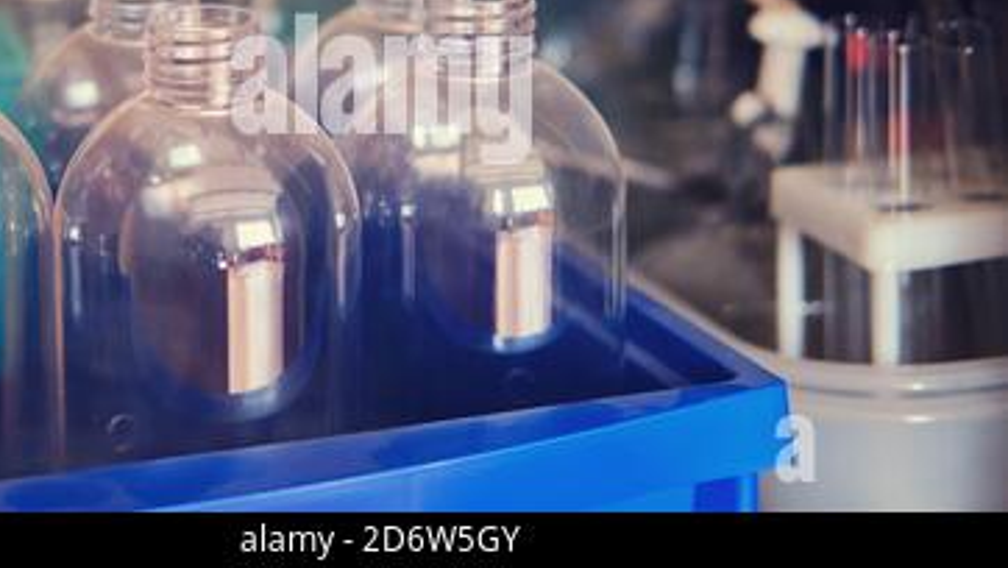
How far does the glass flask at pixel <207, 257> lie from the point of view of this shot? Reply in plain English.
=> The z-distance from the camera to the glass flask at pixel <207, 257> is 96.2 cm.
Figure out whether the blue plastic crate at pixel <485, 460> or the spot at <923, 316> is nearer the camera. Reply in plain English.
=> Out of the spot at <923, 316> and the blue plastic crate at pixel <485, 460>, closest to the camera is the blue plastic crate at pixel <485, 460>.
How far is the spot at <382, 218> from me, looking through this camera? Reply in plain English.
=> The estimated depth of the spot at <382, 218> from the camera is 102.3 cm.
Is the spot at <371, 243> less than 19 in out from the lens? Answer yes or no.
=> no
